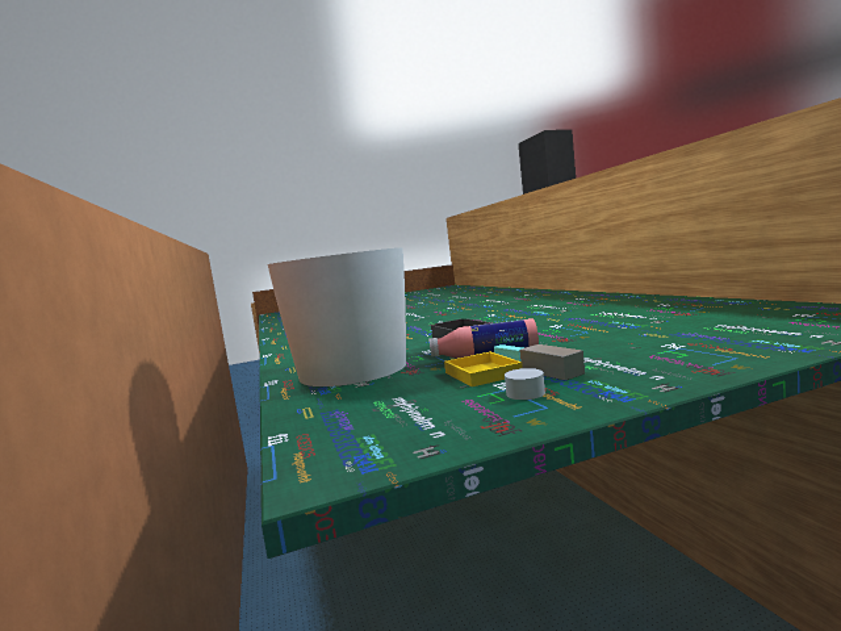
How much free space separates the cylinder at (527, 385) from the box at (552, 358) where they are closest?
0.04 metres
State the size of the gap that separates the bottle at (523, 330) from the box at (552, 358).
0.06 metres
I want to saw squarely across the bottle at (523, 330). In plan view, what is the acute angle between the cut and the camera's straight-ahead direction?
1 deg
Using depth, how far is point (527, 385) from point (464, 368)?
0.17 metres
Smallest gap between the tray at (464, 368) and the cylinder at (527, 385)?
0.05 metres
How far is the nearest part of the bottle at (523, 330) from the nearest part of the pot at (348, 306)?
0.04 metres
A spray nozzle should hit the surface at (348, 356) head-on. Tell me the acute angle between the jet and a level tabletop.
7 deg
